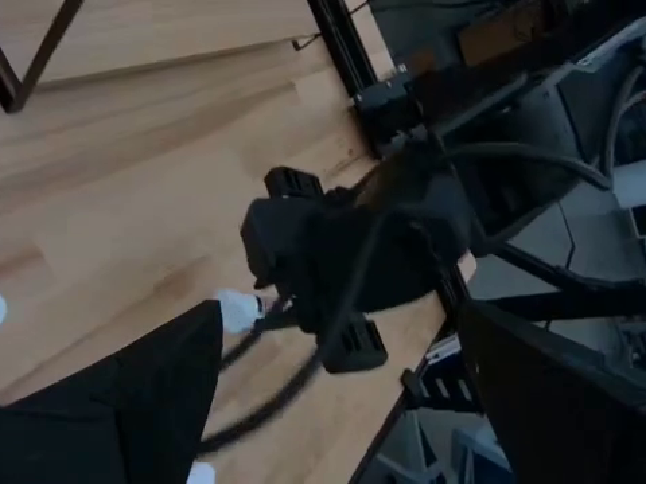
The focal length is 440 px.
Which is the more distant of the spot at (x=494, y=94) and the spot at (x=112, y=217)?
1: the spot at (x=112, y=217) 2: the spot at (x=494, y=94)

1

The spot at (x=92, y=69) — depth?
1: 77.6 centimetres 2: 35.4 centimetres

2

Distance of the spot at (x=290, y=226) from camera < 55 centimetres?
1: Yes 2: No

1

What's the camera depth reading for the spot at (x=242, y=153)?
1: 11.4 centimetres 2: 24.3 centimetres 3: 51.5 centimetres

3

What's the range from the camera to the spot at (x=483, y=332)?
1: 1.8 centimetres 2: 5.4 centimetres 3: 9.5 centimetres 4: 3.1 centimetres

3

